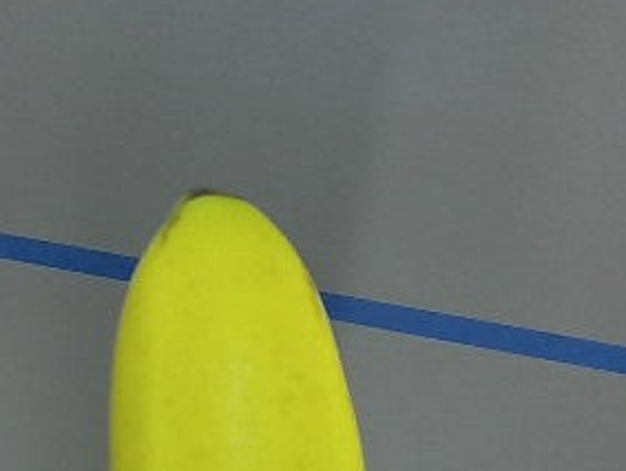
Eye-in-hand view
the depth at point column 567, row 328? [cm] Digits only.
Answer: 40.1
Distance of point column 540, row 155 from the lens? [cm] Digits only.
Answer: 40.5
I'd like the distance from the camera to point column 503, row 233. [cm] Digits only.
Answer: 40.3
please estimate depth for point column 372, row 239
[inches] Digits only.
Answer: 15.8
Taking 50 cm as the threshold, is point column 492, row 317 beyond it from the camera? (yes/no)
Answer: no
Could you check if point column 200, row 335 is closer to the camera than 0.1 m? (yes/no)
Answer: no
